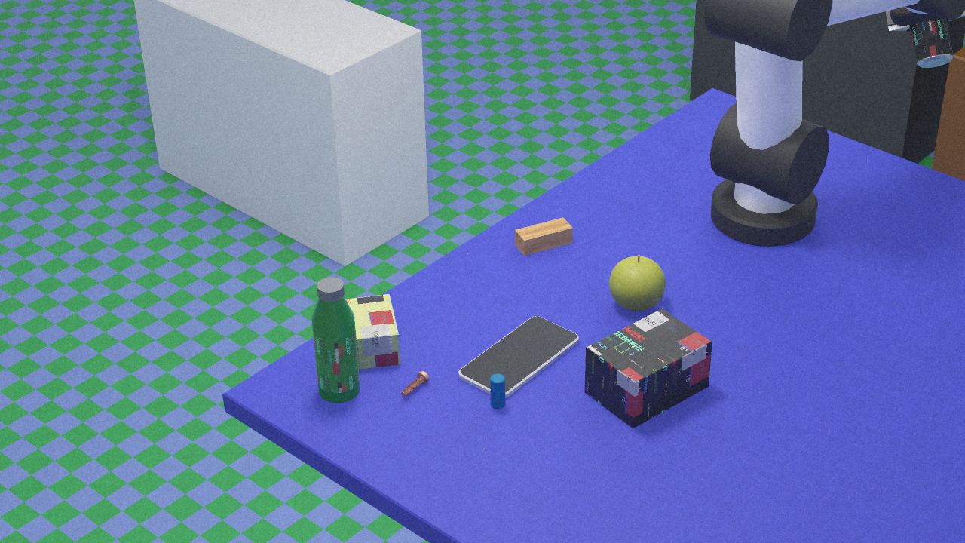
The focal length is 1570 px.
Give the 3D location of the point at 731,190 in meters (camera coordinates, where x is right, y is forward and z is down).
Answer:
(0.338, 2.127, -0.110)

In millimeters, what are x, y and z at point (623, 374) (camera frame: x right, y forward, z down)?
(158, 1751, 115)

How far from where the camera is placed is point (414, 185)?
11.721ft

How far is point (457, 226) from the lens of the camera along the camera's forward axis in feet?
11.898

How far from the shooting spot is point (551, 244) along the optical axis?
2076mm

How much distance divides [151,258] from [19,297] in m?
0.301

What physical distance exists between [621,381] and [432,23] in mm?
2888

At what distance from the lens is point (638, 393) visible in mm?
1751

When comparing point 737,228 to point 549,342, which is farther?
point 737,228

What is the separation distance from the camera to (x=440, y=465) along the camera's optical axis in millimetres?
1731

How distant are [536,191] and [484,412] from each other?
1.977m

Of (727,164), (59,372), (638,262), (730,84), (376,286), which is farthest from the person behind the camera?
(730,84)

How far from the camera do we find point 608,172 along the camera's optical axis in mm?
2239

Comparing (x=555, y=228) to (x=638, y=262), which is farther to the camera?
(x=555, y=228)

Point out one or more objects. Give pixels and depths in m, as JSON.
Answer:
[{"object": "block", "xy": [543, 236], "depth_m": 2.063}, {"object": "box", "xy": [375, 331], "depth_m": 1.859}]

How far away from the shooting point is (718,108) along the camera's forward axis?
2388mm

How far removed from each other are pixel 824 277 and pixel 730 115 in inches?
9.64

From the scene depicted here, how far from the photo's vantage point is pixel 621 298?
193.4 cm
